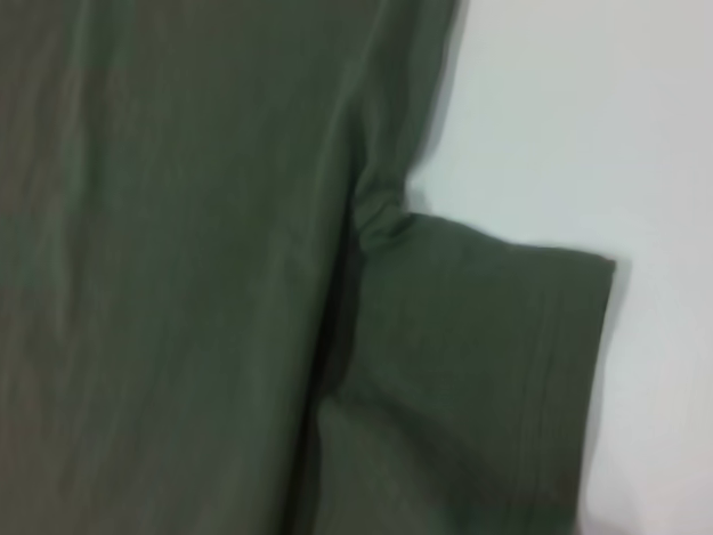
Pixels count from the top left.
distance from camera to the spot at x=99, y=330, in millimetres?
Approximately 319 mm
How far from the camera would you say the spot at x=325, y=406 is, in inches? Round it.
Approximately 10 in
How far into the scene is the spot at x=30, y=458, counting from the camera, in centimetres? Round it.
Approximately 31 cm
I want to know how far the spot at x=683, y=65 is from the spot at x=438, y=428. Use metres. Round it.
Approximately 0.15 m
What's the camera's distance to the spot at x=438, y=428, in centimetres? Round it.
Approximately 23 cm
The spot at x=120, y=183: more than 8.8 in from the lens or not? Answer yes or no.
Yes
